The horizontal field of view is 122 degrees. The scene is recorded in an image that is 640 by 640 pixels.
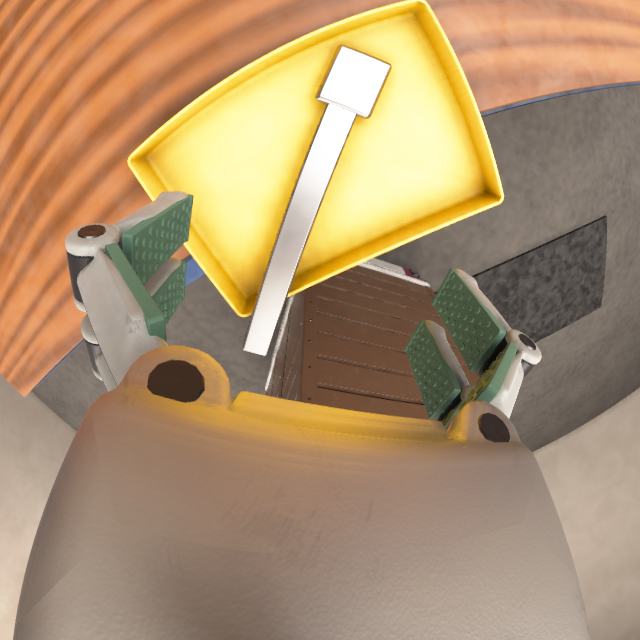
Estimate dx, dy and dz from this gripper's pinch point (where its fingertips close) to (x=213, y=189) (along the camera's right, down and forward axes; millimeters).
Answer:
(-98, -107, 126)

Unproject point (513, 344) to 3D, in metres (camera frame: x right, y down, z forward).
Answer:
(0.063, 0.008, 0.084)

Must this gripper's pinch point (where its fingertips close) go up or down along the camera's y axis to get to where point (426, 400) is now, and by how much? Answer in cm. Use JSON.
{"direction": "down", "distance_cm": 5.2}

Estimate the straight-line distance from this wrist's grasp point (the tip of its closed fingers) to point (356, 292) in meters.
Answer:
0.751

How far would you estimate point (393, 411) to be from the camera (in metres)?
0.518

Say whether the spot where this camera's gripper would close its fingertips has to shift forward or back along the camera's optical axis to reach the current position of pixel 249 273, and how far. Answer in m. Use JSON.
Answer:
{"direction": "forward", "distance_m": 0.181}

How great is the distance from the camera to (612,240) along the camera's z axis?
1087 mm

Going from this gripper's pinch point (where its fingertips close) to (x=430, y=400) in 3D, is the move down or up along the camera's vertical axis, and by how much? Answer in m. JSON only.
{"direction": "down", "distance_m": 0.051}

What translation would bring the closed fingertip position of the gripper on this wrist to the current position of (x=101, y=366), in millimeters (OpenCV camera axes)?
(-63, 31, -55)

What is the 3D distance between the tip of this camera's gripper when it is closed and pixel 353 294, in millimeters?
732

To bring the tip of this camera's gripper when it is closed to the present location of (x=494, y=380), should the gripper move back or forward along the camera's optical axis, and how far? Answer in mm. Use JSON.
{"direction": "back", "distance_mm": 64}

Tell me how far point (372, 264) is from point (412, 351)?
981 millimetres

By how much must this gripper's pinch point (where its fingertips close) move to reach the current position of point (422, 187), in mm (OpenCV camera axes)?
(100, -109, 127)

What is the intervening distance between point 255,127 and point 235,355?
141.2 centimetres

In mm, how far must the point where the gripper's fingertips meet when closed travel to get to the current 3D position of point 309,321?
542

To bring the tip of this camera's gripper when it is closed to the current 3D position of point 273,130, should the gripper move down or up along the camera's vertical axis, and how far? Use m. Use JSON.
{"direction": "up", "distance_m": 0.149}

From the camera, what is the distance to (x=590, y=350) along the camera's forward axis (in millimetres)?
1587

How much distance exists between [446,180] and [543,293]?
4.896ft

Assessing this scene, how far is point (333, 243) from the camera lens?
0.290 metres

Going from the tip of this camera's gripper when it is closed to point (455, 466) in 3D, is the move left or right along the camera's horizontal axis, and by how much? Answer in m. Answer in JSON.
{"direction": "right", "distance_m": 0.023}
